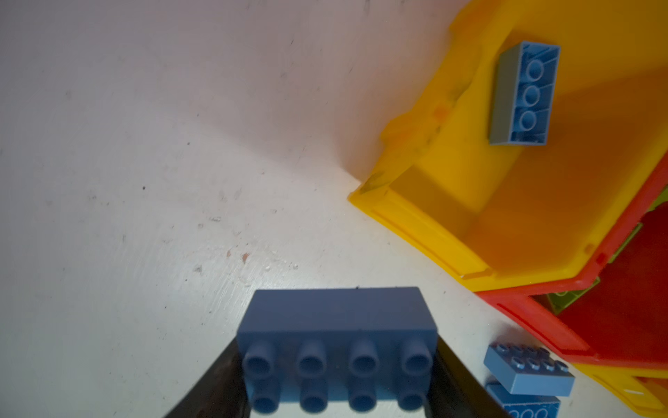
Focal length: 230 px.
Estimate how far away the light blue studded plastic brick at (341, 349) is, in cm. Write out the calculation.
Actual size ≈ 6.2 cm
Edge pixels: (239, 352), (436, 348)
Apparent size = √((436 - 239)² + (352 - 348)²) = 197 px
Distance = focal length · actual size / apparent size = 230 · 6.2 / 197 = 7.2 cm
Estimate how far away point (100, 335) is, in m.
0.18
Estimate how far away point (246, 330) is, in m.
0.07
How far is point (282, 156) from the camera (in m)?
0.17
